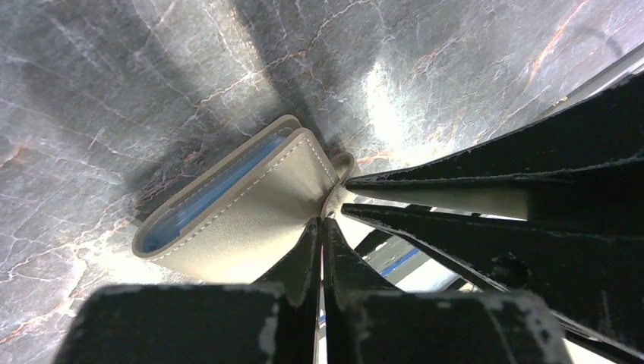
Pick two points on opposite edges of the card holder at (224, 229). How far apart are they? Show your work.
Real size ≈ 7.1 cm
Edges: (172, 269), (325, 155)
Size in pixels = sqrt((325 - 172)^2 + (269 - 155)^2) = 191 px
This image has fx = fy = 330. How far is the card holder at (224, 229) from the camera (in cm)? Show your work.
Depth = focal length * real size / size in pixels = 330 * 7.1 / 191 = 12.3 cm
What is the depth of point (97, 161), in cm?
9.9
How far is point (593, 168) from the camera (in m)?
0.073
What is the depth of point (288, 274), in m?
0.084
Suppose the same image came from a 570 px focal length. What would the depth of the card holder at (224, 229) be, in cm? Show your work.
Depth = focal length * real size / size in pixels = 570 * 7.1 / 191 = 21.2 cm
